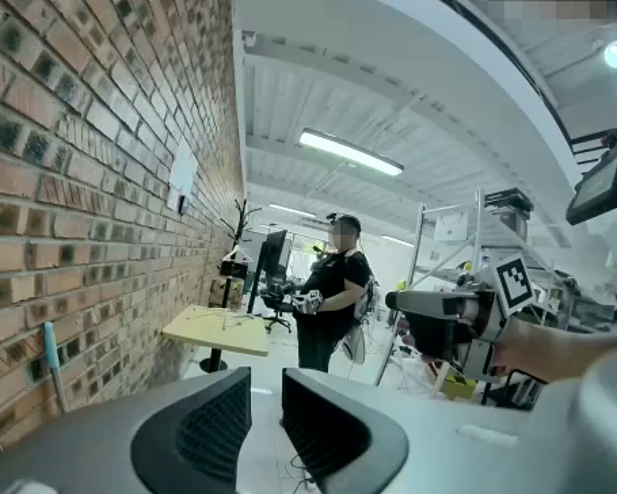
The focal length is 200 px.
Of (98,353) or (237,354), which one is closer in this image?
(98,353)

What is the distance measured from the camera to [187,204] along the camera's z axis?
3.152ft

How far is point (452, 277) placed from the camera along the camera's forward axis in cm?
154.5

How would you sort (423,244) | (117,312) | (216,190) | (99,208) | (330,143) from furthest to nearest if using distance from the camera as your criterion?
(423,244), (330,143), (216,190), (117,312), (99,208)

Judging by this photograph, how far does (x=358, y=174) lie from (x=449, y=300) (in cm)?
324.9

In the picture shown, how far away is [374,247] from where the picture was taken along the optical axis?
5.025 meters

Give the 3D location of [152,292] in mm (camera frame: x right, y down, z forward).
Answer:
(-667, 187, 704)

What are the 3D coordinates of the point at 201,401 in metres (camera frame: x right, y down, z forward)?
(-0.042, 0.064, 0.062)

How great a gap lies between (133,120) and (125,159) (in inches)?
4.43

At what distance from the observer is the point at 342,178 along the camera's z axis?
145.97 inches

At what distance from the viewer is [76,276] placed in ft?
0.902

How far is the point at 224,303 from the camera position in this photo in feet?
5.799

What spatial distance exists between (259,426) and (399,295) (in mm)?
1609

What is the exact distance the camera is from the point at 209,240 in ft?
5.631

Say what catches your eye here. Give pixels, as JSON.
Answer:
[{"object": "mop", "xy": [52, 342]}]

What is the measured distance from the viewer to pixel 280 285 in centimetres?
358.5

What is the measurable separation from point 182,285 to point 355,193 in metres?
3.825

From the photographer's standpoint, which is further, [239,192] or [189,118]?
[239,192]
